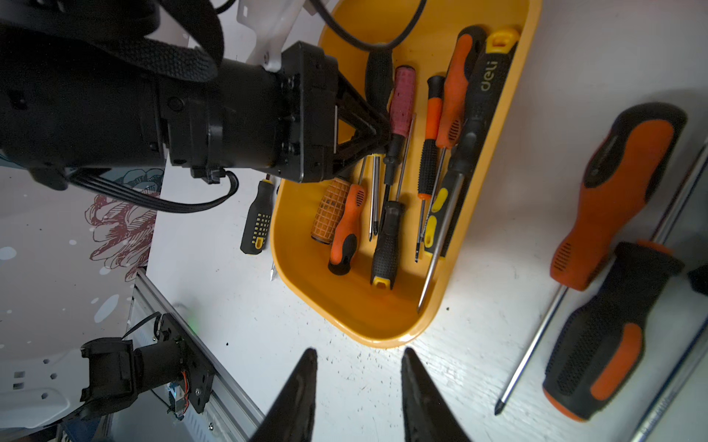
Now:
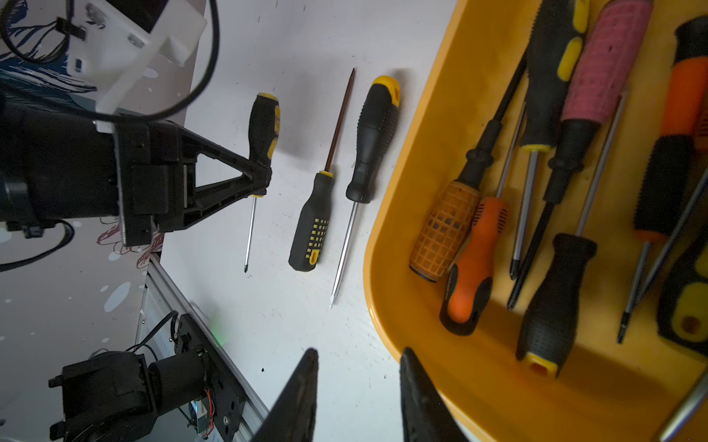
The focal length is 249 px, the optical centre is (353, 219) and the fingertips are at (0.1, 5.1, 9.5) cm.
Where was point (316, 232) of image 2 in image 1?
[259, 223]
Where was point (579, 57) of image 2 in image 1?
[392, 100]
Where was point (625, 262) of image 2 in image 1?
[417, 214]
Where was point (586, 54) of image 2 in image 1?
[395, 97]
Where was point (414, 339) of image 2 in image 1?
[307, 279]
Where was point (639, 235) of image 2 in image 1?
[419, 196]
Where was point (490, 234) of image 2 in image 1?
[352, 206]
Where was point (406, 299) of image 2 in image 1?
[304, 254]
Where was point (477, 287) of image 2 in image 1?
[344, 240]
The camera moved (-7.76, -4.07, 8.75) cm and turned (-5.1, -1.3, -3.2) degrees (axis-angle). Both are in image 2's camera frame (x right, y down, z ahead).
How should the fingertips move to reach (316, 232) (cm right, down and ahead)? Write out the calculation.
Same point in image 1: (259, 223)
Lens distortion: small
With the camera's turn undone = (259, 223) rotated by (5.1, 1.3, 3.2) degrees = (266, 196)
Parallax in x = 266 - 316 = -50 px
Pixels from centre = 266 - 353 = -87 px
Depth = (focal length · move right - pixels from centre · move ahead) / parallax = (249 · (-7.76) - (-87) · 8.75) / (-50) = (-1932.24 - (-761.25)) / (-50) = -1170.99 / (-50) = 23.4 cm
Right of the camera = (x - centre x) · depth / focal length = (316 - 353) · 23.4 / 249 = -3.5 cm
Down from the camera = (y - centre y) · depth / focal length = (232 - 219) · 23.4 / 249 = 1.2 cm
Offset = (right, down, depth) - fingertips = (-3.5, 1.2, 23.4) - (0.1, 5.1, 9.5) = (-3.6, -3.9, 13.9) cm
Would closing now pinch that exact spot? no
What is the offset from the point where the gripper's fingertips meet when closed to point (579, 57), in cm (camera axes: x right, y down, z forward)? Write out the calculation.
Same point in image 1: (392, 100)
Lens distortion: small
With the camera's turn undone = (392, 100) rotated by (5.1, 1.3, 3.2) degrees = (407, 74)
Parallax in x = 407 - 579 = -172 px
Pixels from centre = 407 - 353 = 54 px
Depth = (focal length · move right - pixels from centre · move ahead) / parallax = (249 · (-7.76) - 54 · 8.75) / (-172) = (-1932.24 - 472.5) / (-172) = -2404.74 / (-172) = 14.0 cm
Right of the camera ≈ 12.8 cm
Down from the camera ≈ -8.5 cm
Offset = (right, down, depth) - fingertips = (12.8, -8.5, 14.0) - (0.1, 5.1, 9.5) = (12.7, -13.6, 4.5) cm
Would closing now pinch that exact spot? no
